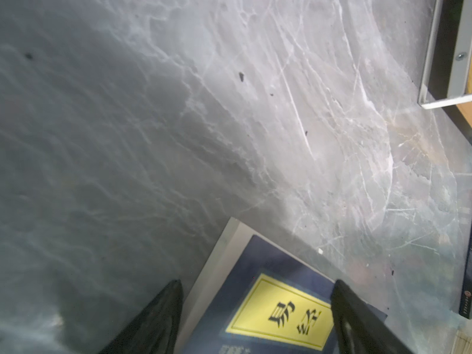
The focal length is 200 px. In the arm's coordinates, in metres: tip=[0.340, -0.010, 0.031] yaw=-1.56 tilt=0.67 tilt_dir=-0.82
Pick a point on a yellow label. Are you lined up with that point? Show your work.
Yellow label: at (280, 314)
Where the gripper would land if it went straight down: (253, 291)
Gap right in the image ≈ 0.019 m
Gap up in the image ≈ -0.019 m
Image right, in the arm's axes = (cos(yaw), sin(yaw)) = (cos(-1.56), sin(-1.56)) = (0.011, -1.000)
Image up, in the arm's axes = (-sin(yaw), cos(yaw)) = (1.000, 0.011)
Move = gap right × image right + gap up × image up = 0.019 × (0.011, -1.000) + (-0.019) × (1.000, 0.011) = (-0.019, -0.019) m
Target = tip + move = (0.340, -0.010) + (-0.019, -0.019) = (0.321, -0.029) m
Distance to move = √((-0.019)² + (-0.019)²) = 0.027 m
Lined up (within 0.02 m)? 0.027 ≥ 0.02, so no
